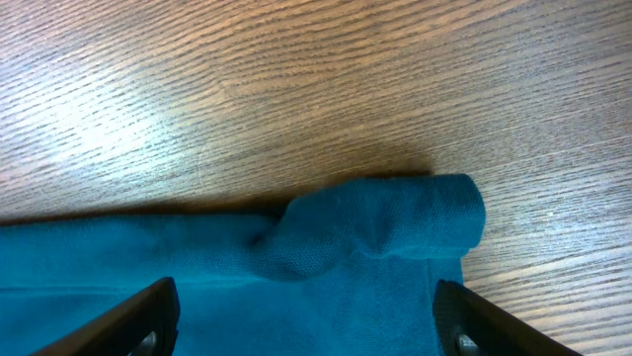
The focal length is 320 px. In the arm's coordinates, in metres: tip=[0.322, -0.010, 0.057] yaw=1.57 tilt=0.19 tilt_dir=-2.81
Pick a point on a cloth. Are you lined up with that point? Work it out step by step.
Cloth: pixel (339, 246)
Going straight down, the gripper lands at: (318, 241)
Error right in the image ≈ 0.008 m
Error up in the image ≈ -0.002 m
Image right, in the arm's axes = (cos(yaw), sin(yaw)) = (cos(1.57), sin(1.57)) = (0.001, 1.000)
Image up, in the arm's axes = (-sin(yaw), cos(yaw)) = (-1.000, 0.001)
Move = error right * image right + error up * image up = 0.008 * (0.001, 1.000) + (-0.002) * (-1.000, 0.001) = (0.002, 0.008) m
Goal = tip + move = (0.322, -0.010) + (0.002, 0.008) = (0.324, -0.002) m
Distance to move = sqrt(0.002^2 + 0.008^2) = 0.008 m
Lined up (within 0.02 m)? 0.008 < 0.02, so yes
